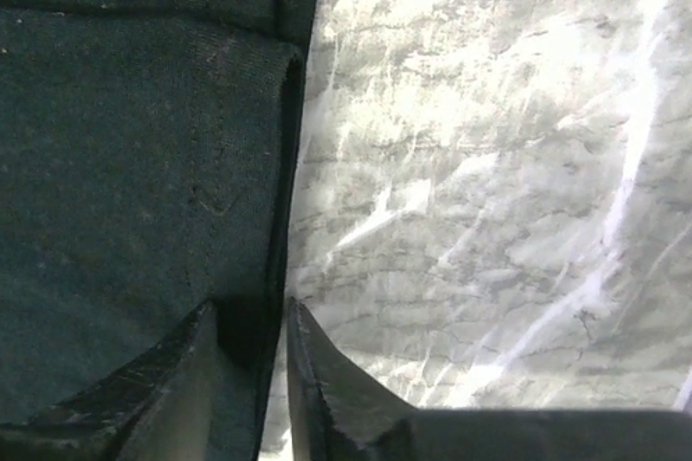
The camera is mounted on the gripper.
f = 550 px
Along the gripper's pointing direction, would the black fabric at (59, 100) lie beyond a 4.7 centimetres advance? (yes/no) no
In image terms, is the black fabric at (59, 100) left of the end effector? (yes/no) yes
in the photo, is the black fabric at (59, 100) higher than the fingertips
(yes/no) yes
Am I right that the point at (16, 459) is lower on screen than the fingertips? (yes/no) yes
